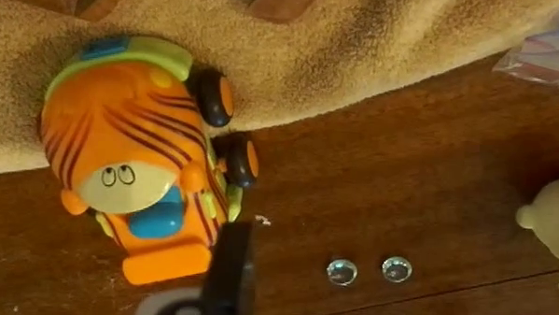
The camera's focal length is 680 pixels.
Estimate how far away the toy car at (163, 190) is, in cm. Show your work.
Real span ~ 12.3 cm
Opposite edges: (105, 40), (196, 273)
Span in pixels = sqrt((196 - 105)**2 + (273 - 40)**2) = 250 px
Depth = focal length * real span / span in pixels = 680 * 12.3 / 250 = 33.5 cm
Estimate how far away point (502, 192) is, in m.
0.398
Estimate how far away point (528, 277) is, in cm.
43.4
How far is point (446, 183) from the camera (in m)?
0.395
